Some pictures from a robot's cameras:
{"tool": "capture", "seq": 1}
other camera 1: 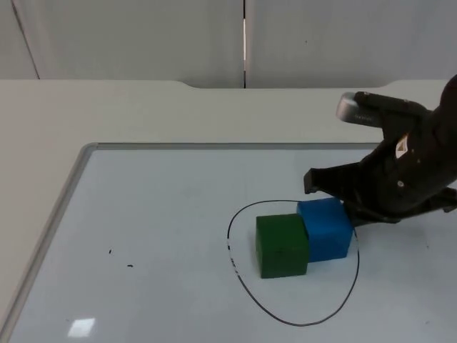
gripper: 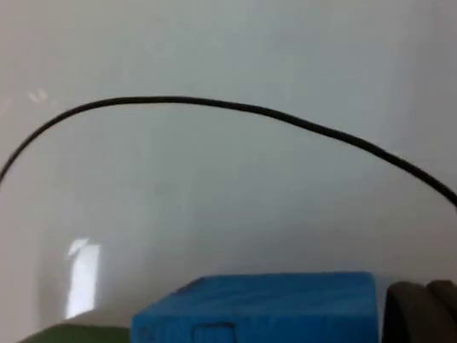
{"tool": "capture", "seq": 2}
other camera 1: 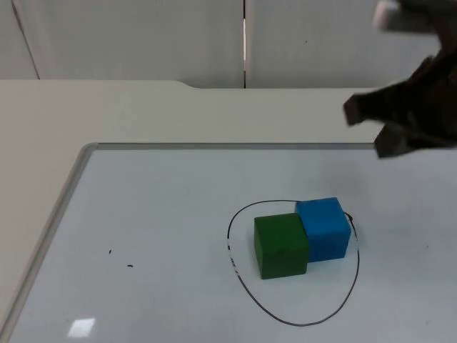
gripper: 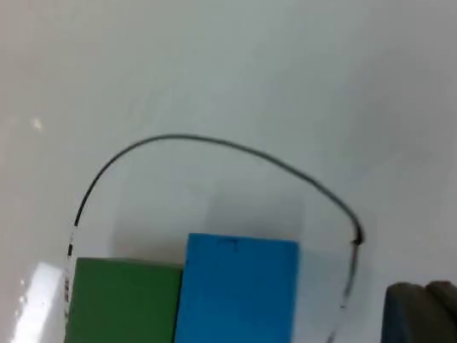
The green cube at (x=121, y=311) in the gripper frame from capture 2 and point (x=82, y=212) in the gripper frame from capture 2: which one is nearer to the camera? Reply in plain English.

Of the green cube at (x=121, y=311) in the gripper frame from capture 2 and point (x=82, y=212) in the gripper frame from capture 2, the one in front from the camera's view is the green cube at (x=121, y=311) in the gripper frame from capture 2.

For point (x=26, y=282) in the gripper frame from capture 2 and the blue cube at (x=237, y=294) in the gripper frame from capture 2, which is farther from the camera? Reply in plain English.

Of point (x=26, y=282) in the gripper frame from capture 2 and the blue cube at (x=237, y=294) in the gripper frame from capture 2, the camera is farther from point (x=26, y=282) in the gripper frame from capture 2.

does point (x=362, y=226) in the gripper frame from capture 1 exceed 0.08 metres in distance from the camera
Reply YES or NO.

YES.

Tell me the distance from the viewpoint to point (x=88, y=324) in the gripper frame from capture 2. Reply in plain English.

Point (x=88, y=324) in the gripper frame from capture 2 is at a depth of 0.230 metres.

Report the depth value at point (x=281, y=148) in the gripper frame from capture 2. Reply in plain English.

Measured from the camera, point (x=281, y=148) in the gripper frame from capture 2 is 0.284 metres away.

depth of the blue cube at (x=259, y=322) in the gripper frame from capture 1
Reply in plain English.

In camera coordinates, the blue cube at (x=259, y=322) in the gripper frame from capture 1 has a depth of 0.098 metres.

